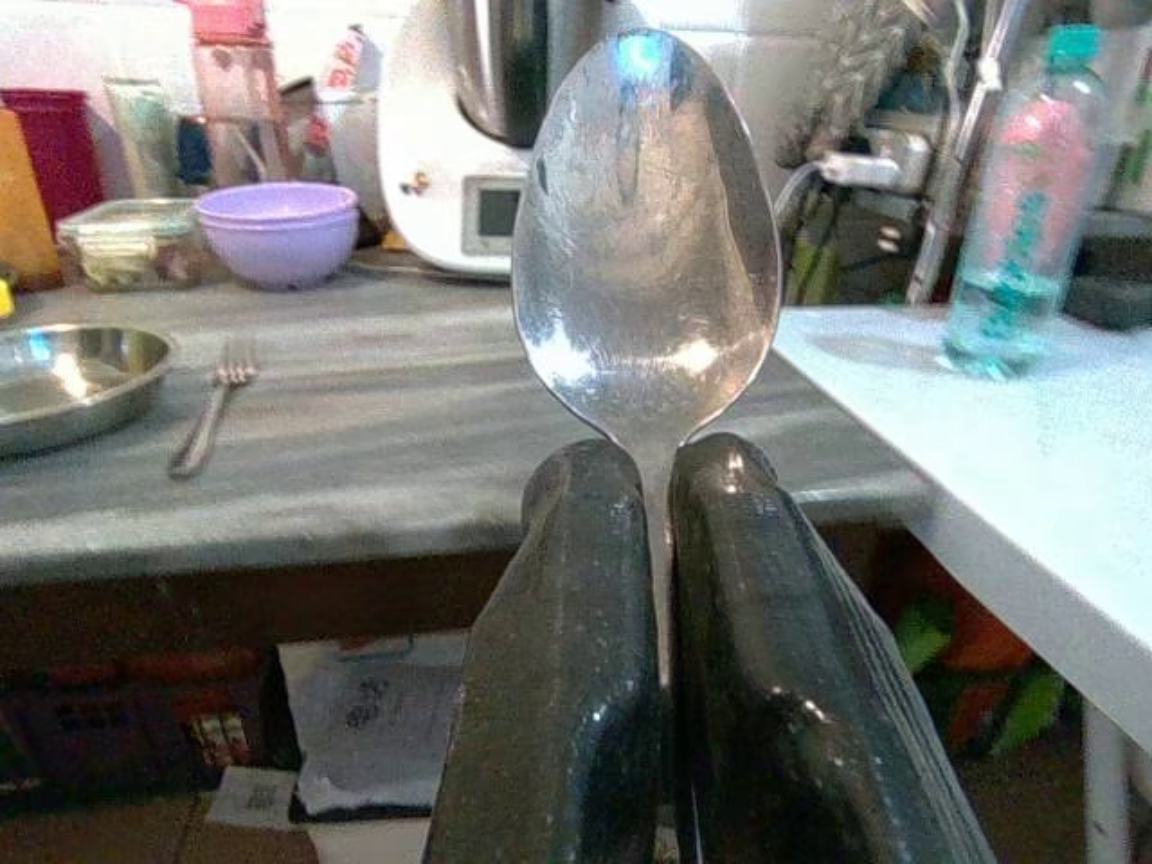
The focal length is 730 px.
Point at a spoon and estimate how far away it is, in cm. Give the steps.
Location: (647, 236)
Edges: (526, 355), (765, 355)
Span in the image = 765 - 526 = 239 px
Real span ≈ 3.9 cm
Distance from the camera = focal length · real span / span in the image = 730 · 3.9 / 239 = 11.9 cm
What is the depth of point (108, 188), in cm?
83.6
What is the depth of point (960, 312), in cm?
56.8
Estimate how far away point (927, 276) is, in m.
0.74
